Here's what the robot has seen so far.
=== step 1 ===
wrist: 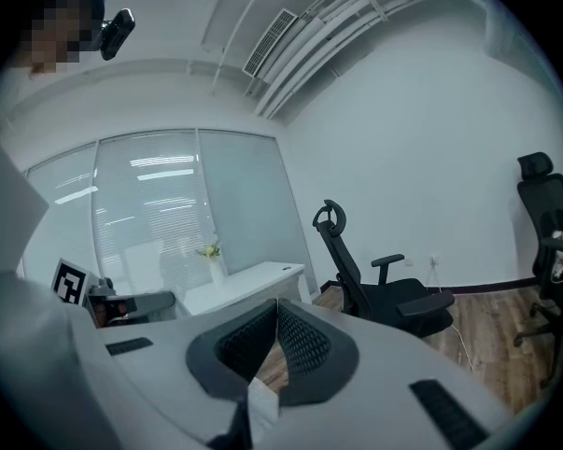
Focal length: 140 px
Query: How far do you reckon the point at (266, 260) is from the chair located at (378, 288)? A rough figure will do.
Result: 109cm
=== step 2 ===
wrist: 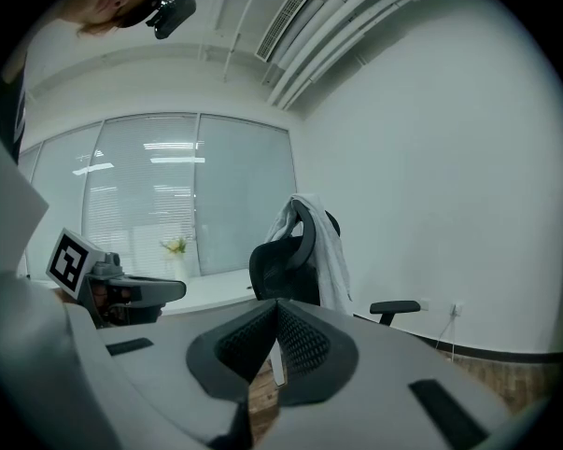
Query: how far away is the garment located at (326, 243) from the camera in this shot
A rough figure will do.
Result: 32cm
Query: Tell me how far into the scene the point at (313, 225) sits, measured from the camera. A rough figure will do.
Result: 30cm
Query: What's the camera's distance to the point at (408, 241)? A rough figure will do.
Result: 87cm
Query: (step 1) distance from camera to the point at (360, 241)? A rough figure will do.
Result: 153cm
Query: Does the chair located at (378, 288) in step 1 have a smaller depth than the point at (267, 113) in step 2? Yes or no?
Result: Yes
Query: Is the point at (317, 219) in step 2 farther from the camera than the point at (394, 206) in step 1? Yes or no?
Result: No
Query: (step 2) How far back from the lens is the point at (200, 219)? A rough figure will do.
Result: 111cm
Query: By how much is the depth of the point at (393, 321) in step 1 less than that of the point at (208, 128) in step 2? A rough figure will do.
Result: 71cm
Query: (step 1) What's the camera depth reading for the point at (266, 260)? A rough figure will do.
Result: 151cm
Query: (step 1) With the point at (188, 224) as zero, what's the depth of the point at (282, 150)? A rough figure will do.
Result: 85cm
